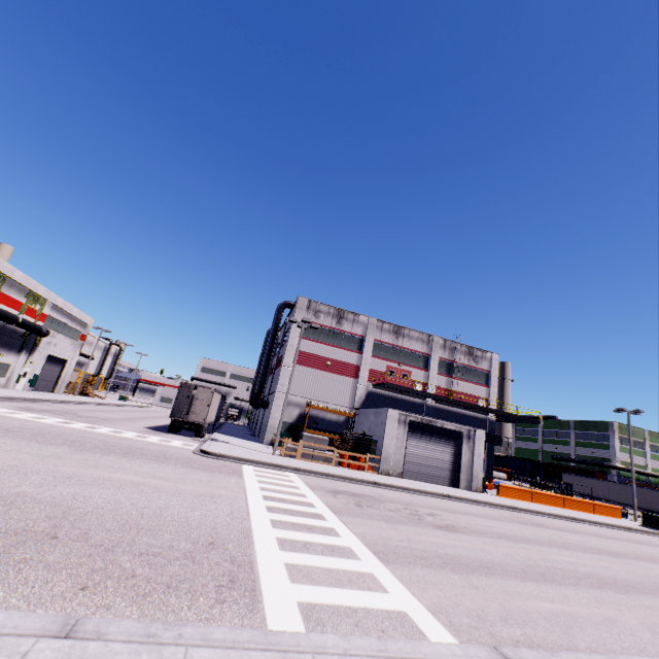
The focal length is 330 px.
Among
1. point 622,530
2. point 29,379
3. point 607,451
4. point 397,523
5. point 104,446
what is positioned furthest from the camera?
point 607,451

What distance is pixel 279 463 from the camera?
18562 millimetres

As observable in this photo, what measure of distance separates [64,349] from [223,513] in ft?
154

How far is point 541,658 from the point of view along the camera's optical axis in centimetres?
432

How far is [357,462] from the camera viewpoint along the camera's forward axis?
2408cm

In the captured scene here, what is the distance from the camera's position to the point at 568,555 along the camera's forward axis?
1202 centimetres

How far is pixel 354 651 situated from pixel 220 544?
3886 millimetres

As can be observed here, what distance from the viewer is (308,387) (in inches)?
1286

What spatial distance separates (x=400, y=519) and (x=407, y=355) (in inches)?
1003

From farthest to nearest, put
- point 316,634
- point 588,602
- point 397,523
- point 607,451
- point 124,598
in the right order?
point 607,451, point 397,523, point 588,602, point 124,598, point 316,634

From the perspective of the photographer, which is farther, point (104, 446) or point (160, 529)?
point (104, 446)

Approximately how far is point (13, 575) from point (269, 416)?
1067 inches

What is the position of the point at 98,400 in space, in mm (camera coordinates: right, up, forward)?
(-34201, -10436, 48750)

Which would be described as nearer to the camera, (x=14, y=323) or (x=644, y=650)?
(x=644, y=650)

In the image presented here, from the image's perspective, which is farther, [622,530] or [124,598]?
[622,530]

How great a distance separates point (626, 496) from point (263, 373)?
5303cm

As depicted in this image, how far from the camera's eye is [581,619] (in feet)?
21.6

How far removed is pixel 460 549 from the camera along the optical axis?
9.87 metres

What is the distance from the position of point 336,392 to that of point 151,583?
28888mm

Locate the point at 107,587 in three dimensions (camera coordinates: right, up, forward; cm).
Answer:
(-298, -347, 443)

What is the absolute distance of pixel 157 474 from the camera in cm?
1141

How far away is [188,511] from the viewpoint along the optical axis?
26.9 feet

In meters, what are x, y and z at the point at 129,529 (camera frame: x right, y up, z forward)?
(-3.89, -3.89, 6.40)
